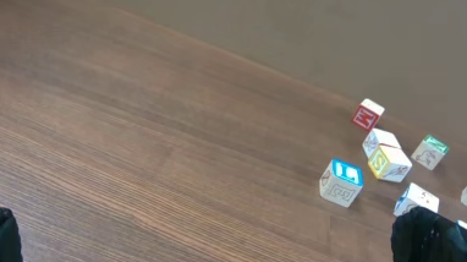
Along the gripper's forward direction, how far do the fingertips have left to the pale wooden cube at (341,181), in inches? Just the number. 9.2
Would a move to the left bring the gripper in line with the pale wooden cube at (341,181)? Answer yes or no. no
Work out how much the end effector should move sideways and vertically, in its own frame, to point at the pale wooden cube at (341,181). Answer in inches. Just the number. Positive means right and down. 4.8, 6.9
